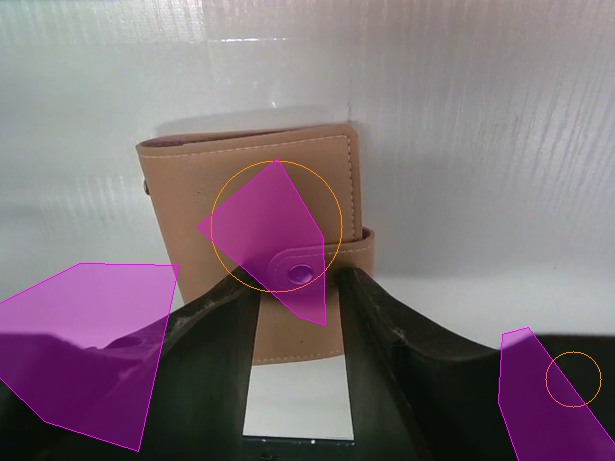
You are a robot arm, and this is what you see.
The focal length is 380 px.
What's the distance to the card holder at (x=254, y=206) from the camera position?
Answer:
0.133 metres
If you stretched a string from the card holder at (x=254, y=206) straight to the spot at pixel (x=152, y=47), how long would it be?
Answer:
0.064 metres
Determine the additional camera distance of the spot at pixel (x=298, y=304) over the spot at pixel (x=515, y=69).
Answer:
0.028 metres
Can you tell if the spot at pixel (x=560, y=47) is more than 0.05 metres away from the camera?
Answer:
Yes
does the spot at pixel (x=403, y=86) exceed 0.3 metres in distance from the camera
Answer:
No
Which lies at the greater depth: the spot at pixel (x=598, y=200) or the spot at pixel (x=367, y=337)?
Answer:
The spot at pixel (x=598, y=200)
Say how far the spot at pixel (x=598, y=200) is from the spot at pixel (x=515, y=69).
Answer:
0.064 metres
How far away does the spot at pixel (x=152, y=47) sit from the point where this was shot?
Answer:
0.128 metres
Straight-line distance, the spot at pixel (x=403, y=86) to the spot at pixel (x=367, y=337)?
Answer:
0.088 metres
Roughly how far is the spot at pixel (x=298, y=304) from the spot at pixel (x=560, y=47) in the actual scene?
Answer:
0.128 metres
